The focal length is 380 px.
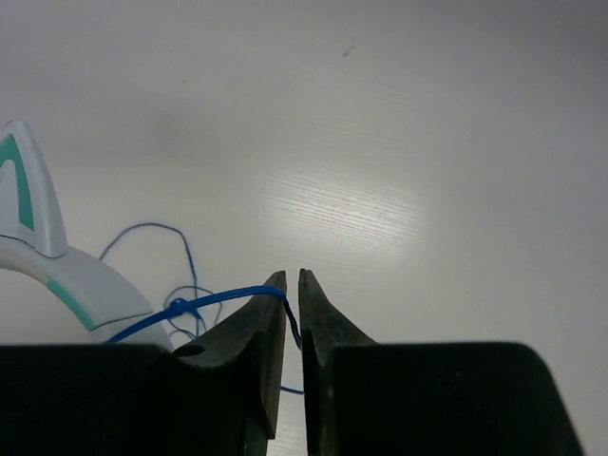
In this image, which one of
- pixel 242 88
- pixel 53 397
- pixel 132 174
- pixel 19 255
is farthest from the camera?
pixel 242 88

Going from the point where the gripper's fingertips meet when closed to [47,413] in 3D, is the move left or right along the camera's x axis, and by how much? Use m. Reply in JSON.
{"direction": "left", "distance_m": 0.016}

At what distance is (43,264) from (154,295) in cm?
25.2

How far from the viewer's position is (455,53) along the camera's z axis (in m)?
0.432

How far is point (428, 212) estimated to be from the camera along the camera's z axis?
0.397 meters

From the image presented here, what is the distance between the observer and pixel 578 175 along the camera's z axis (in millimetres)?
426

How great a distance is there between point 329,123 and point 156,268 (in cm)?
22.8

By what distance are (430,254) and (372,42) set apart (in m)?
0.245

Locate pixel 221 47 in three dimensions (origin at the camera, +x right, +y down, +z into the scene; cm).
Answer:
(-8.9, -19.6, 39.7)

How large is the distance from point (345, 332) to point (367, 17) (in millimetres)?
433

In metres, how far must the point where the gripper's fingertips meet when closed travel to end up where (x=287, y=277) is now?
0.221

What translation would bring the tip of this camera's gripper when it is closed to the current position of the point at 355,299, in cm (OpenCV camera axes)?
(5.5, 4.9, 22.4)

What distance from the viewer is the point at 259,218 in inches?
14.73

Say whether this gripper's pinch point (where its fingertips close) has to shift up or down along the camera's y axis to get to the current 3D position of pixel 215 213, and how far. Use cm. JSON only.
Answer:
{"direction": "up", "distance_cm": 3.6}

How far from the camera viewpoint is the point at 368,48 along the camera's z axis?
1.373 feet

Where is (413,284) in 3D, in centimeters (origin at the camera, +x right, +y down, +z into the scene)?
(11.0, 5.5, 38.3)

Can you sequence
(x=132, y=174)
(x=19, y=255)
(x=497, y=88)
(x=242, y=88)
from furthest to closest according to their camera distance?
(x=497, y=88) > (x=242, y=88) > (x=132, y=174) > (x=19, y=255)

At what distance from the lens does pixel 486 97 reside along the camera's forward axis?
16.85 inches

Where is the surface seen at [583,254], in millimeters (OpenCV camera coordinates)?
(308, 26, 412)

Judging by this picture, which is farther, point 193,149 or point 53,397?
point 193,149

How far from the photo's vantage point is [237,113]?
1.272ft

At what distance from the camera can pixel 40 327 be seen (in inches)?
13.15

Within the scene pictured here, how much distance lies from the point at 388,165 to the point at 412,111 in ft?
0.233

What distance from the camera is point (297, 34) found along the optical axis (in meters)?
0.410

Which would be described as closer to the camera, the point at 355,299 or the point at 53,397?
the point at 53,397

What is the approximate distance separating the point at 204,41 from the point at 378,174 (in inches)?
9.14

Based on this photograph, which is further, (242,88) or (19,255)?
(242,88)
